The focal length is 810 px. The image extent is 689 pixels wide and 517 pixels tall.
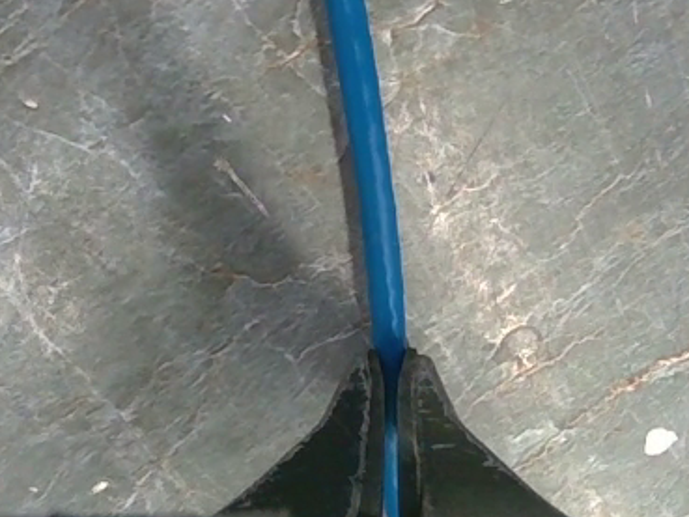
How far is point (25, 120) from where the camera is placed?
0.132 m

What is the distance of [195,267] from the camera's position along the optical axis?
0.142 metres

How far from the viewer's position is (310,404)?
152 millimetres

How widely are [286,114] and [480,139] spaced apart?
0.035 m

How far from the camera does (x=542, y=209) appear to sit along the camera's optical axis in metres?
0.149

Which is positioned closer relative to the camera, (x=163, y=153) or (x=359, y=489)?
(x=359, y=489)

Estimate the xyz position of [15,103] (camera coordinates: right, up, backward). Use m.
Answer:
(-0.051, 0.024, -0.131)

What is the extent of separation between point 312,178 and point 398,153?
0.051ft

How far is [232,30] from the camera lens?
133mm

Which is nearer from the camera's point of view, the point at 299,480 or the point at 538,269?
the point at 299,480

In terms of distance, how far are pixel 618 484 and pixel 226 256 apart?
0.096m

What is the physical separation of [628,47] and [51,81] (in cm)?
9.9

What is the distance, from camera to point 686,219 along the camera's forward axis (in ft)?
0.507

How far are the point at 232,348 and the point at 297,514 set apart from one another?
0.070 metres

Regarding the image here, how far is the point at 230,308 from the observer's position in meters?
0.145

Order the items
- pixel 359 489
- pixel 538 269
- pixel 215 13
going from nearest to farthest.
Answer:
pixel 359 489 → pixel 215 13 → pixel 538 269

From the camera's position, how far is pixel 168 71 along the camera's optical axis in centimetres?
13.3

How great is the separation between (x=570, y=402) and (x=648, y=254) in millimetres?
34

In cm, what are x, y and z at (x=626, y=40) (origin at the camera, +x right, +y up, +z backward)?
(5.1, 4.0, -14.3)

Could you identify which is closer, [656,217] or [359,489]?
[359,489]

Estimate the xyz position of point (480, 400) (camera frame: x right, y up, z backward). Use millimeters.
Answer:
(27, -28, -158)

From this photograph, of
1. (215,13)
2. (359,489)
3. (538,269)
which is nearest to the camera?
(359,489)

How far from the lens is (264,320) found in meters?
0.147
